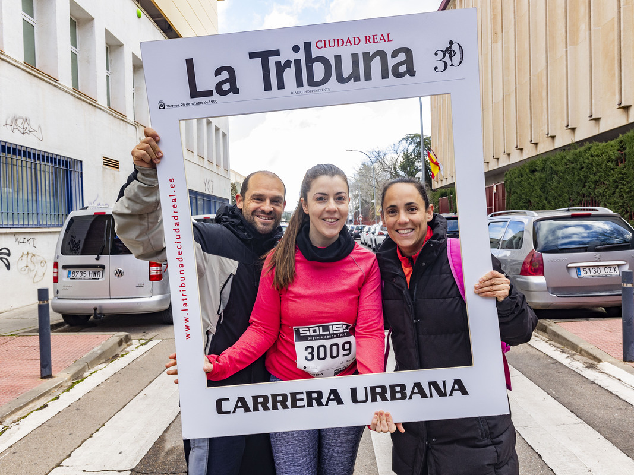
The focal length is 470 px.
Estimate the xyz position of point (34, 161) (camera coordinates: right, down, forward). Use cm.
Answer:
(-628, -170, 1051)

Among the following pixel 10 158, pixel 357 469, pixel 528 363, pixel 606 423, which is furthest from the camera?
pixel 10 158

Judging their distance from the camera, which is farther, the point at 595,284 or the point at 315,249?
the point at 595,284

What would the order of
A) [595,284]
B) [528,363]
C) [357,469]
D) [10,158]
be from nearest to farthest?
[357,469], [528,363], [595,284], [10,158]

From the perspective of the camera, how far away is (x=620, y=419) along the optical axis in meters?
3.79

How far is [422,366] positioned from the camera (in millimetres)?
1787

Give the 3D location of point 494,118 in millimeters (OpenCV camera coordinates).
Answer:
(8495, -5717, 22827)

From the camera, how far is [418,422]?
191 centimetres

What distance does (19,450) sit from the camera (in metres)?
3.50

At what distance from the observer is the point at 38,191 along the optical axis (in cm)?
1073

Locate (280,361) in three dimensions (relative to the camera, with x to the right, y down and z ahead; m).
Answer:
(-0.14, 0.49, 1.86)

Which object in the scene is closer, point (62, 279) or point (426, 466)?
point (426, 466)

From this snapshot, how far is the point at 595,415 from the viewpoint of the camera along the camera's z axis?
3.88 meters

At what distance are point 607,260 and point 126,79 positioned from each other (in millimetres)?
13931

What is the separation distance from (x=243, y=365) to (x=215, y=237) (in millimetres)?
519

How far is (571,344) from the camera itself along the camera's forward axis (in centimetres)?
581

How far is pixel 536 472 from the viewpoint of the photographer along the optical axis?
3.01 meters

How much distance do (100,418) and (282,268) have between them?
10.5 feet

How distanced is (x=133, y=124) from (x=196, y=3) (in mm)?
13606

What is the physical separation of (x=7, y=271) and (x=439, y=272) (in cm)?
1009

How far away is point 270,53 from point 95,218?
254 inches

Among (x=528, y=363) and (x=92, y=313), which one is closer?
(x=528, y=363)

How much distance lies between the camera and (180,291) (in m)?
1.75
